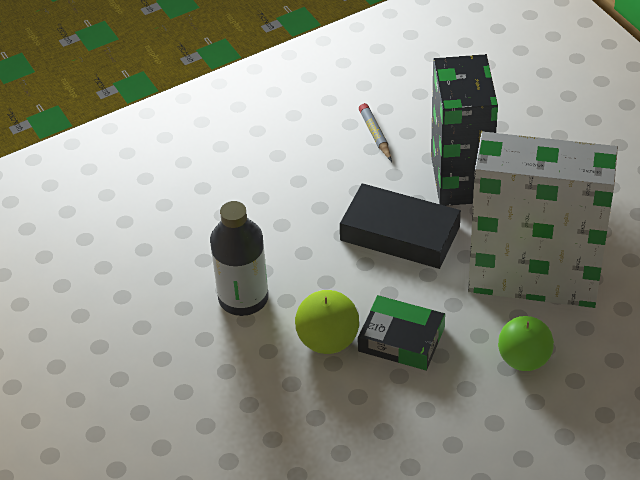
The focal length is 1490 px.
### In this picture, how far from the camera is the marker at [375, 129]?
Roughly 1.98 m

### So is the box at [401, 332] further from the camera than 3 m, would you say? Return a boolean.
False

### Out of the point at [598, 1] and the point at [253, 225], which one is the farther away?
The point at [598, 1]

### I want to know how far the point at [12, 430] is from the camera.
Roughly 1.69 m

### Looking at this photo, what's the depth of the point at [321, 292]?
Roughly 1.73 m

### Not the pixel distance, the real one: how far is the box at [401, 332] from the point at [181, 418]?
Roughly 0.27 m

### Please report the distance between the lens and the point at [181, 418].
Roughly 1.70 m

